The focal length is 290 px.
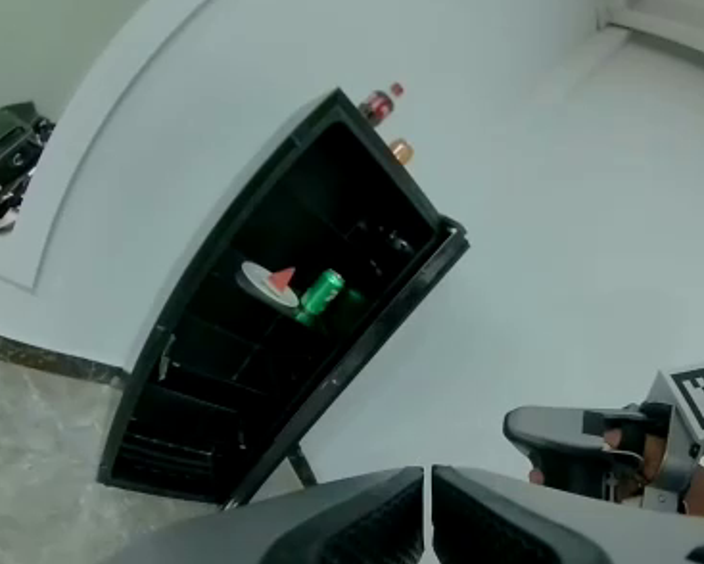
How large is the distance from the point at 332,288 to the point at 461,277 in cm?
47.0

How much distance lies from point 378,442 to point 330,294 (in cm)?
59.6

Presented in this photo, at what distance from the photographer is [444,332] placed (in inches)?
37.46

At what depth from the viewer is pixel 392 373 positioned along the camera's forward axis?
3.323ft

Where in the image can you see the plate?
(269, 282)

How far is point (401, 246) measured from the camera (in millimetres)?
726

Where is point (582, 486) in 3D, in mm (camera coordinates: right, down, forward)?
(163, 152, 137)

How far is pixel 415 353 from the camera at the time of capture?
0.987 meters

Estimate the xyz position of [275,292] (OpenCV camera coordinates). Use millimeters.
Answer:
(-187, 24, 724)

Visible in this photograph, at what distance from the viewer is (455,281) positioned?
3.207ft

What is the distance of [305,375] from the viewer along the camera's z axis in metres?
0.738

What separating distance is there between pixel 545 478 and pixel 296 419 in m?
0.626

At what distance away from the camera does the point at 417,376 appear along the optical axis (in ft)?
3.150

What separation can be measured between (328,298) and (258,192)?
1.176 feet

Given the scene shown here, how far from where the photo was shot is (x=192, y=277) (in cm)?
53.6
